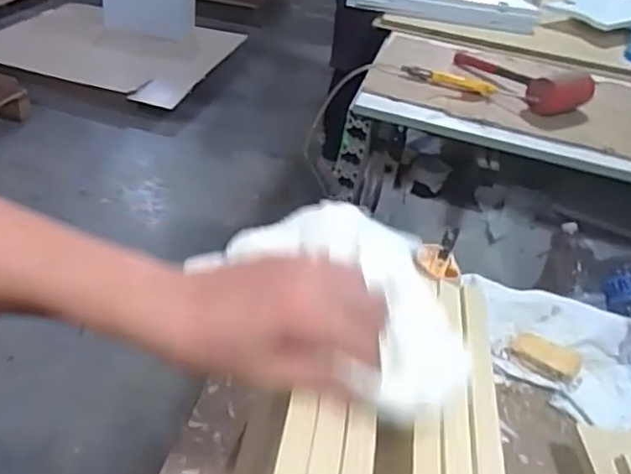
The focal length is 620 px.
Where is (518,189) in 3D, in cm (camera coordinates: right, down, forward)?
(50.4, -12.6, 163.1)

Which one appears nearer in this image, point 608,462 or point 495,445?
point 495,445

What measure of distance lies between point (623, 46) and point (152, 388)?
5.294ft

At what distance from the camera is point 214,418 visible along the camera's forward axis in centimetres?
54.5

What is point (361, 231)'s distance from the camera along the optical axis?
39.6cm

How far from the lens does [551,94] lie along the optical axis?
4.271 ft

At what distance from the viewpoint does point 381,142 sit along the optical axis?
154.9 cm

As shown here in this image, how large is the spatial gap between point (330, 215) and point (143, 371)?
4.344 feet

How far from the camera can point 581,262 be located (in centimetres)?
161.3

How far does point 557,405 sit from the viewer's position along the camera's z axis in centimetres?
64.2

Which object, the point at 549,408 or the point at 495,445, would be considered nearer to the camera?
the point at 495,445

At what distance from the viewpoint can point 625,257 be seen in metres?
1.545

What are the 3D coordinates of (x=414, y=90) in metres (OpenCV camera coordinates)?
(0.212, -0.326, 1.378)

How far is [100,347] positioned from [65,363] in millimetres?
98

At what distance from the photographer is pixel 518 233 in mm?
1700

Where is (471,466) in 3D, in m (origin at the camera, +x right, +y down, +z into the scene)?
(0.074, 0.111, 0.319)

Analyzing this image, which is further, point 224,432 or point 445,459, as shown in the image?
point 224,432

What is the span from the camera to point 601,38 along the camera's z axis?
1.876 meters

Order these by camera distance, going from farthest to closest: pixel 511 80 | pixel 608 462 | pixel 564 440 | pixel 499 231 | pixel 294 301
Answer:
1. pixel 499 231
2. pixel 511 80
3. pixel 564 440
4. pixel 608 462
5. pixel 294 301

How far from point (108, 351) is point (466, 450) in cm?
144.8

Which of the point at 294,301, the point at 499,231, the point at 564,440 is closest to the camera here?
the point at 294,301

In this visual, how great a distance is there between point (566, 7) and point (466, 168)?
69.2 cm

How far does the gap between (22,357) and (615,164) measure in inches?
57.39
